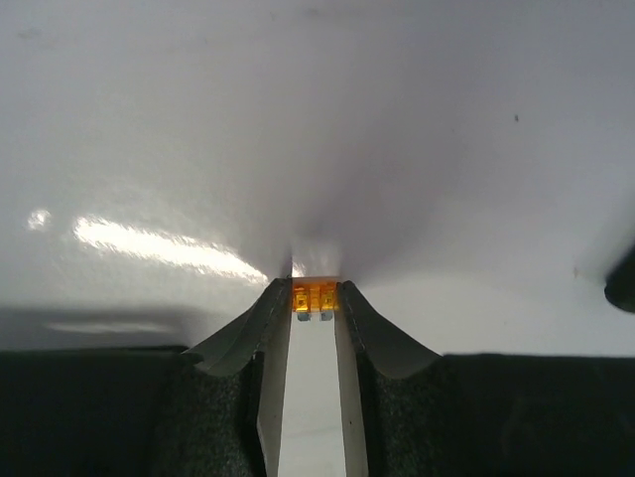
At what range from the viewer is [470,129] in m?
0.124

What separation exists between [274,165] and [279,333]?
0.190 feet

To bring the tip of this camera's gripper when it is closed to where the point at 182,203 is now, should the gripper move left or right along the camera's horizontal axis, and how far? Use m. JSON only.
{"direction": "left", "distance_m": 0.041}

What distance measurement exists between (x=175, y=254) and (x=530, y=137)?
5.05 inches

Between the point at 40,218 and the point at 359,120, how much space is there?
0.111 m

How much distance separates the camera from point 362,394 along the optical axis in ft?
0.200

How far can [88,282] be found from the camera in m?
0.145

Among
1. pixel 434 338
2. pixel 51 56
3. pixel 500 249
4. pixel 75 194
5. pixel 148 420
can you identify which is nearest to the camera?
pixel 148 420

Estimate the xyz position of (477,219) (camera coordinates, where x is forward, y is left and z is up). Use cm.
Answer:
(14.2, -5.7, 0.8)

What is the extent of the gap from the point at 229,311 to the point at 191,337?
22 mm

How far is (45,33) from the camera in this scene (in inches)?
4.06

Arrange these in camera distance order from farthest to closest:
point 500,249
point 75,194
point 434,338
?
point 434,338
point 500,249
point 75,194

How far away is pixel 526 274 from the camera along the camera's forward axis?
15.7 cm

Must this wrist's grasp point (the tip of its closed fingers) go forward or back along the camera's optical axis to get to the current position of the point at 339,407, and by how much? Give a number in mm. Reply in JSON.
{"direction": "forward", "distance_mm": 43}

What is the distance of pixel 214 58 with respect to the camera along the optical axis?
0.357ft

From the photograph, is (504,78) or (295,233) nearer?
(504,78)

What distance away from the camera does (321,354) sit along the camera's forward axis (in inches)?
6.77

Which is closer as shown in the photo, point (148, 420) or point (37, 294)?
point (148, 420)

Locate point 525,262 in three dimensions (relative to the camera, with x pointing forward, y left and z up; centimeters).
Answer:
(15.4, -8.1, -0.9)

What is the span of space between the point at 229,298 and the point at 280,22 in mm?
98

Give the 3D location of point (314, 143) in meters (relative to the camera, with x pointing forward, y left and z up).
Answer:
(0.123, 0.002, 0.031)

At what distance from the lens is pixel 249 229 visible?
13.8 centimetres

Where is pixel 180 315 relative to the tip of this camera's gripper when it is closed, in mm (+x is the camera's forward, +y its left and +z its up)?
(7, 51, -12)

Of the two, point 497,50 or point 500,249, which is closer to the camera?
point 497,50

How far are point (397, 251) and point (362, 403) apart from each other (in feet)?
0.299

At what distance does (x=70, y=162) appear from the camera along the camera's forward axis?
4.78 inches

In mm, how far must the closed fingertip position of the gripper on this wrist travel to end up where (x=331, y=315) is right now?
18
